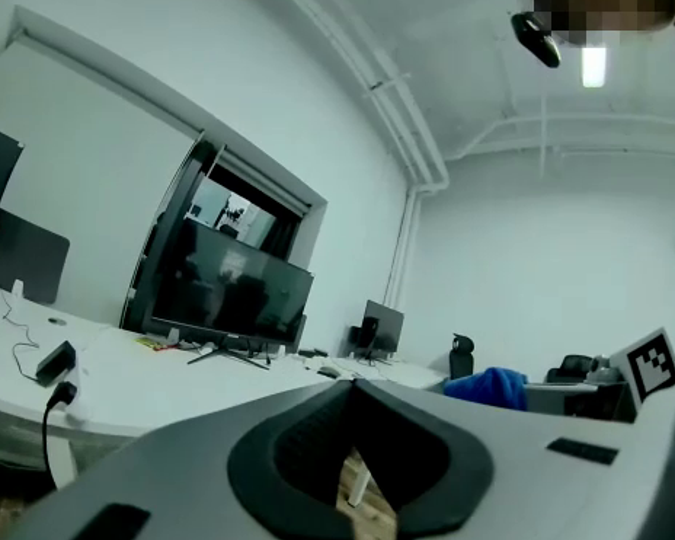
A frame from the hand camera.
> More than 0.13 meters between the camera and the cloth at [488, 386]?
yes
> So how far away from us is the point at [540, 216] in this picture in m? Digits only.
1.70
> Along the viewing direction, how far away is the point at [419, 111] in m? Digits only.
1.52
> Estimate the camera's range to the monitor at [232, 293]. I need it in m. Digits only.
0.79
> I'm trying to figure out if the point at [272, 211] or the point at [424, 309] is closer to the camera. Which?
point at [272, 211]
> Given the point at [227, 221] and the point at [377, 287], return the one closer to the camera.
point at [227, 221]
